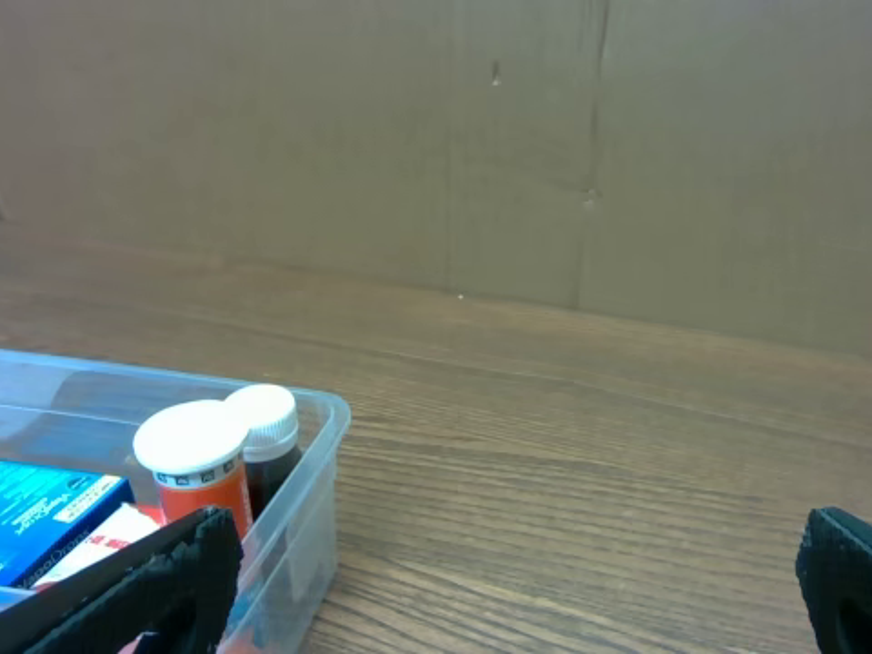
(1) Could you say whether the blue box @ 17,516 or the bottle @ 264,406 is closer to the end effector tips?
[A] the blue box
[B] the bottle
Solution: B
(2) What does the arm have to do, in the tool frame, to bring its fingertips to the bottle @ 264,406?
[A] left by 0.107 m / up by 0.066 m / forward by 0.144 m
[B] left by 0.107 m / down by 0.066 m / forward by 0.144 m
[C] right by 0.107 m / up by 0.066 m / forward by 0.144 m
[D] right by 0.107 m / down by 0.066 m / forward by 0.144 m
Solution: B
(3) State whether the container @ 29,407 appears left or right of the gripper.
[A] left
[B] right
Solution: A
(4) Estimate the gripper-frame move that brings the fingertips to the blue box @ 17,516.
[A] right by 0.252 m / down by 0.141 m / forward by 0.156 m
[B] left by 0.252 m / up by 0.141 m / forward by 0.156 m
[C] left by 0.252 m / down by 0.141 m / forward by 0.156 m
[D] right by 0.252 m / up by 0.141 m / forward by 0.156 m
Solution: C
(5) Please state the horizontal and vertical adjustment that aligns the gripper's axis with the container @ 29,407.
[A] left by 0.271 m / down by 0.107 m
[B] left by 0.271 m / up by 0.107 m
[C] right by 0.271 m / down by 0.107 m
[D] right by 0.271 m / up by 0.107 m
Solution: A
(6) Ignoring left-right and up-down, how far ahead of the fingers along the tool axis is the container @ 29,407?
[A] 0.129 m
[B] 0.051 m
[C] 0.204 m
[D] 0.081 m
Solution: C
